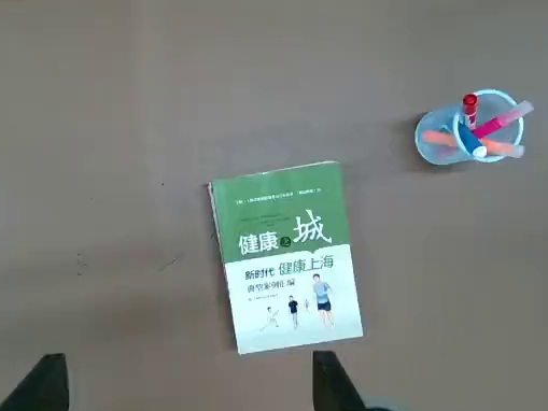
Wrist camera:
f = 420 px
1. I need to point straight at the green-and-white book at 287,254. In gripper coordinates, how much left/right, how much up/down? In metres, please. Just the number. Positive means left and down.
(-0.103, 0.054)
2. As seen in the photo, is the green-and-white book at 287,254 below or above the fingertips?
above
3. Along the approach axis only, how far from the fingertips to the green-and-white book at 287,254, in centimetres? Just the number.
40.4
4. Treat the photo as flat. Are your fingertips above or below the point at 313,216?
below
